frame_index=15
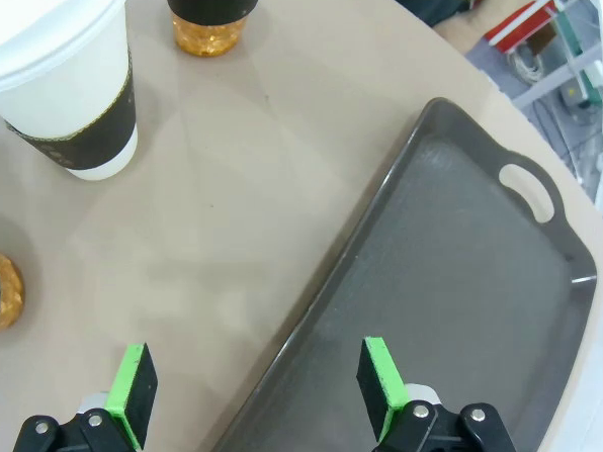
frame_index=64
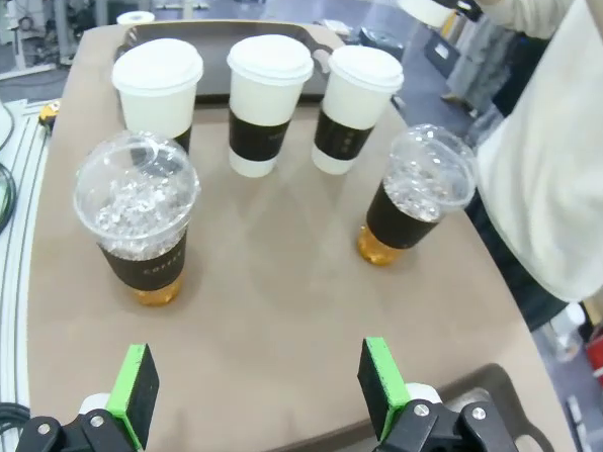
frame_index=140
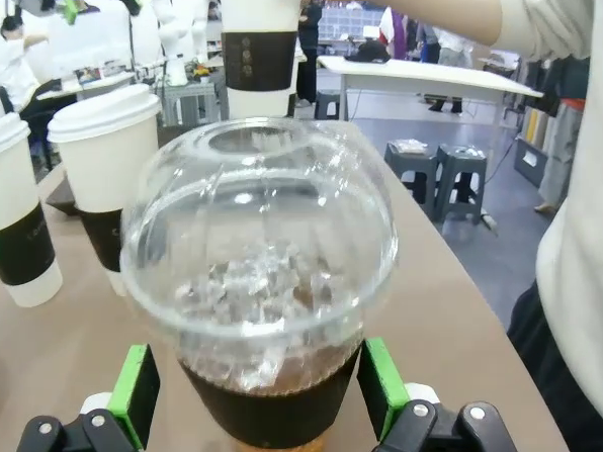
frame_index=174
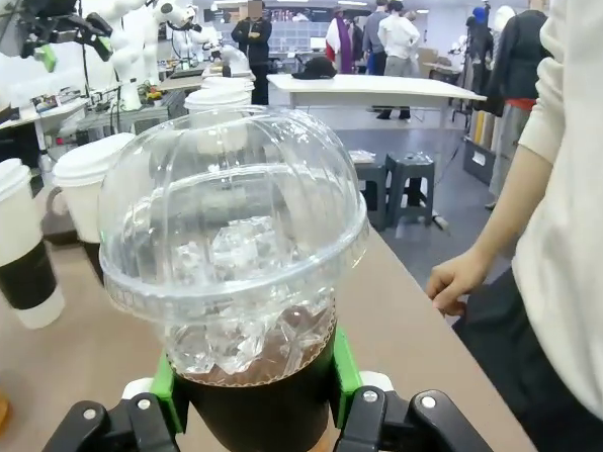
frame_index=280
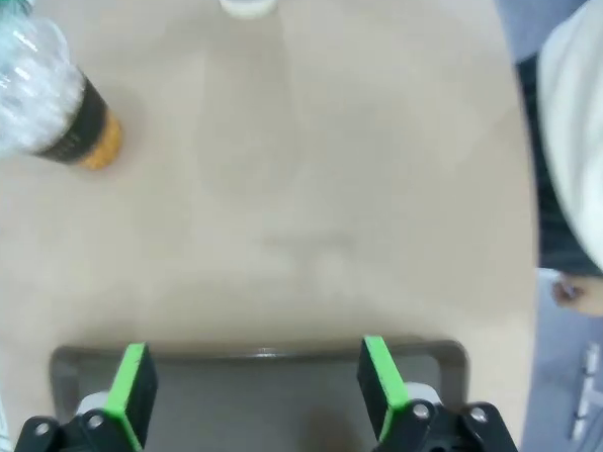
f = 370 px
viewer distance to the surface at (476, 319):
0.327 meters
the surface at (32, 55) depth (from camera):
0.150 meters
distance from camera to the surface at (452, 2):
0.354 meters
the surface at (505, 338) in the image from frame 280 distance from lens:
0.328 meters
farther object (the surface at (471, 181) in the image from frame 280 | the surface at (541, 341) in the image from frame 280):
The surface at (541, 341) in the image from frame 280
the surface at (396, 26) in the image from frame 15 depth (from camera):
0.331 meters
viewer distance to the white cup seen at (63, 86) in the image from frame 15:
0.111 meters
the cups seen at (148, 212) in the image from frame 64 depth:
0.221 meters
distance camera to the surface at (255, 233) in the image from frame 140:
0.089 meters
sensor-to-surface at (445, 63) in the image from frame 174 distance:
5.505 meters
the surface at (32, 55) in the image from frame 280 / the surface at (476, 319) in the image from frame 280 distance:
0.416 meters
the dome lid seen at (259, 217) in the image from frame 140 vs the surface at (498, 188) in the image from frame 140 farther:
The surface at (498, 188) in the image from frame 140
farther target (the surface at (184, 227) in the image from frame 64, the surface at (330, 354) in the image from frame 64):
The surface at (330, 354) in the image from frame 64
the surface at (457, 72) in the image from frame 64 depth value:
2.570 meters
